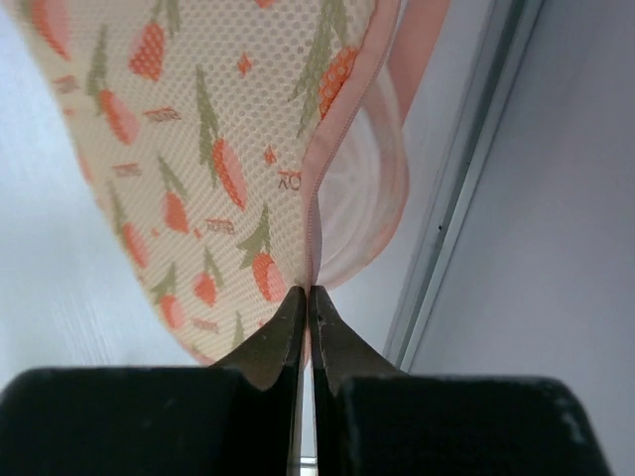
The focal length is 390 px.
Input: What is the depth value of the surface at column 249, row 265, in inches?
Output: 7 in from the camera.
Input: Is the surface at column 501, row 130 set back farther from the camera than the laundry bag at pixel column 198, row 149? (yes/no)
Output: yes
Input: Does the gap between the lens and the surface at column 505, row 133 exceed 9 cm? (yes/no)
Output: yes
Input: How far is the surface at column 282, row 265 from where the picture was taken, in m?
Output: 0.17 m, roughly.
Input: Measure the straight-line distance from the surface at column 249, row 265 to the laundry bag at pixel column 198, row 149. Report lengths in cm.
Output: Best guess: 6 cm.
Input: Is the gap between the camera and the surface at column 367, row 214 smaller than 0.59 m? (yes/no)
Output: yes
